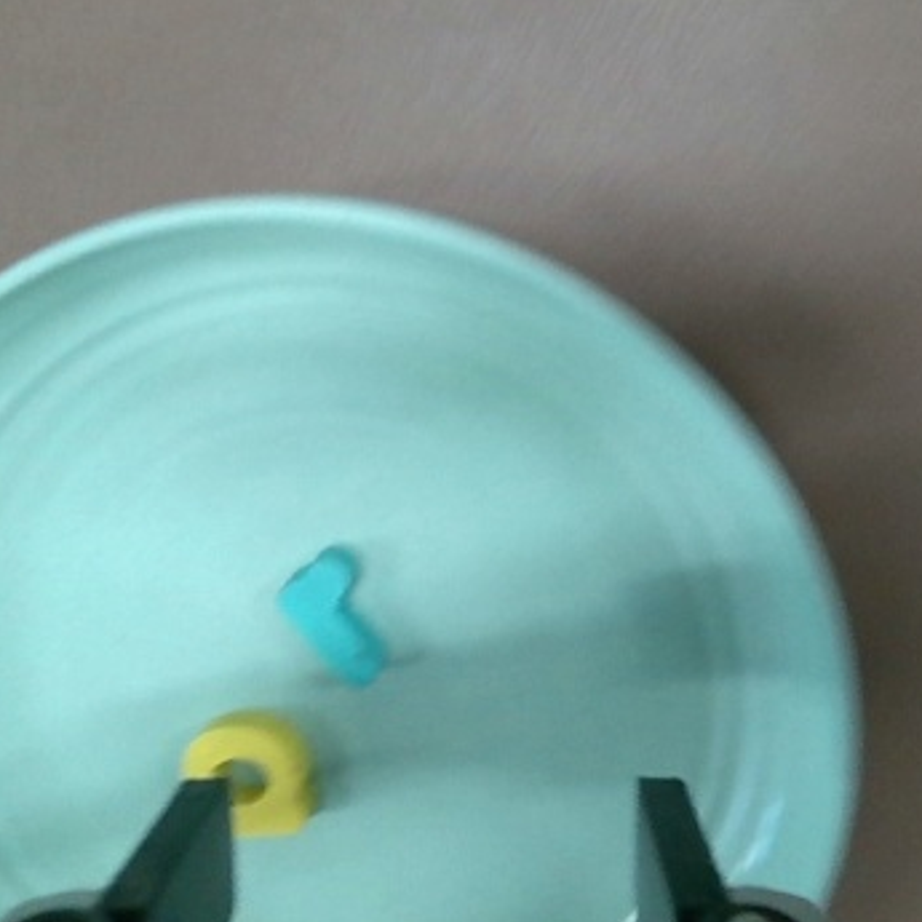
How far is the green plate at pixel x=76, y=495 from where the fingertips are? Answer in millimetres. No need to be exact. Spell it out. ninety-seven millimetres
